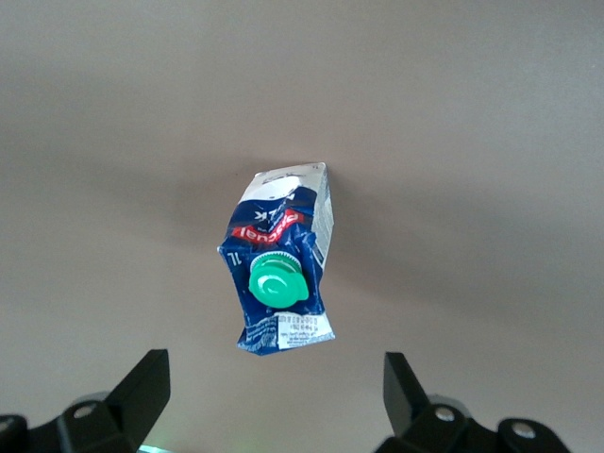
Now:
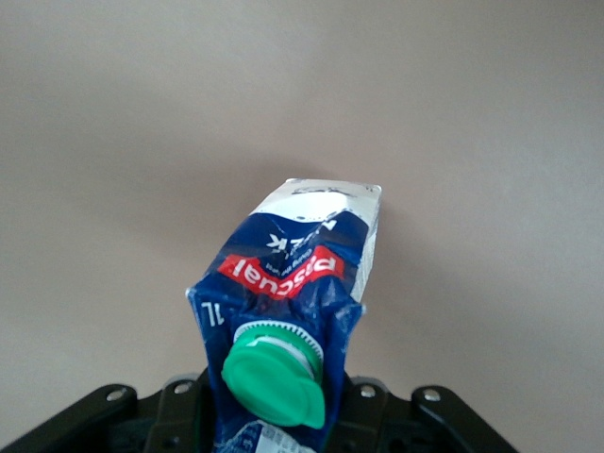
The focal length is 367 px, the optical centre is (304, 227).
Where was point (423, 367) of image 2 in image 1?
[386, 263]
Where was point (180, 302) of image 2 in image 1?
[157, 253]
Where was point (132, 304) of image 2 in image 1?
[116, 265]
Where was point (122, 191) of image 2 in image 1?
[73, 163]
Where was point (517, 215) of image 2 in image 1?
[440, 101]
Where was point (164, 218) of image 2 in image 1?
[119, 179]
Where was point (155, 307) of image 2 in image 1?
[136, 262]
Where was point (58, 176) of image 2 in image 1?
[11, 162]
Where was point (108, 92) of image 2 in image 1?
[28, 68]
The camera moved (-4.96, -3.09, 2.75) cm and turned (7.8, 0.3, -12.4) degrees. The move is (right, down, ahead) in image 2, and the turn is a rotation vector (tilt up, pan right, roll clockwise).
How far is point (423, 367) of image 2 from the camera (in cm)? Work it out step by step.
In image 1: (386, 263)
Lens distortion: small
Corrected for the turn = (386, 263) rotated by (-7.8, -0.3, 12.4) degrees = (371, 331)
Disparity in x = 371 − 423 = -52 px
Pixels from centre = 371 − 304 = 67 px
Depth = (focal length × move right − pixels from centre × move ahead) ÷ disparity = (367 × (-4.96) − 67 × 2.75) ÷ (-52) = (-1820.32 − 184.25) ÷ (-52) = -2004.57 ÷ (-52) = 38.5 cm
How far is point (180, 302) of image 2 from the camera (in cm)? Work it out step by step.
In image 1: (157, 253)
Lens distortion: small
Corrected for the turn = (157, 253) rotated by (-7.8, -0.3, 12.4) degrees = (145, 270)
Disparity in x = 145 − 180 = -35 px
Pixels from centre = 145 − 304 = -159 px
Depth = (focal length × move right − pixels from centre × move ahead) ÷ disparity = (367 × (-4.96) − (-159) × 2.75) ÷ (-35) = (-1820.32 − (-437.25)) ÷ (-35) = -1383.07 ÷ (-35) = 39.5 cm
